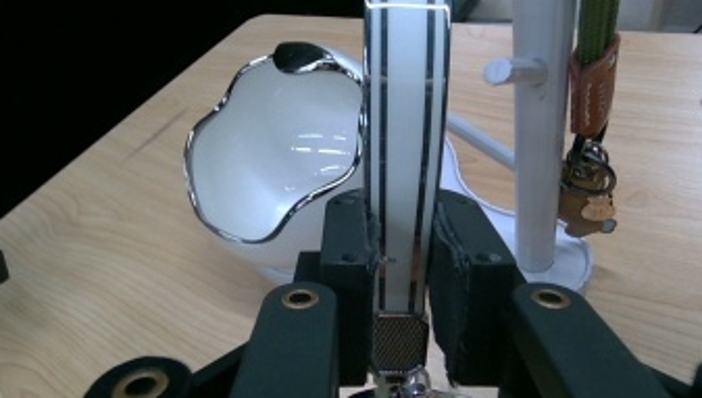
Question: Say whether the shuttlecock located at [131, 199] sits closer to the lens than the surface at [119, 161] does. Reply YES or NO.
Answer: I can't see the shuttlecock here.

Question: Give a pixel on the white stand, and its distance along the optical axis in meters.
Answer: [544, 111], 0.17 m

